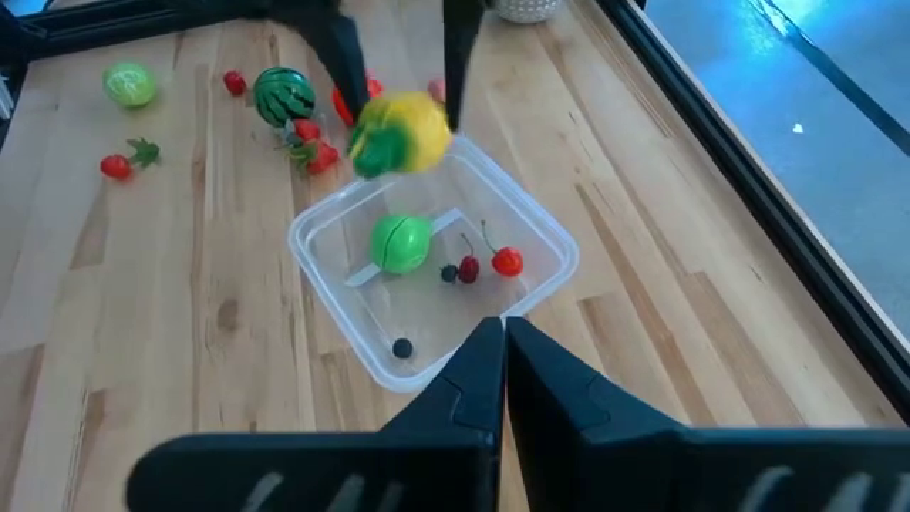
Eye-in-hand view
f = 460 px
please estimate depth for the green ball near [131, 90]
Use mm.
510
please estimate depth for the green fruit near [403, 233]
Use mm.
375
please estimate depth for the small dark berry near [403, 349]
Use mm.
364
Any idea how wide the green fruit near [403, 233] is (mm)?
48
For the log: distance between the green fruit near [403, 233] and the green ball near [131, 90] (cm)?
38.7
